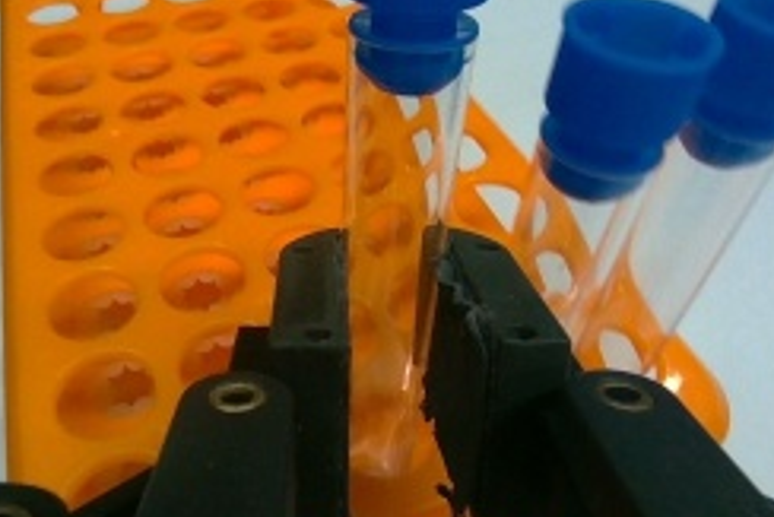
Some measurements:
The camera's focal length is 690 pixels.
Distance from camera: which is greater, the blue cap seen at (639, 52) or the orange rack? The orange rack sits farther back.
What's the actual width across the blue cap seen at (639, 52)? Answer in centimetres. roughly 1.4 centimeters
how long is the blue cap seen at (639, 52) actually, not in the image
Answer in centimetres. Roughly 2.2 centimeters at its longest.
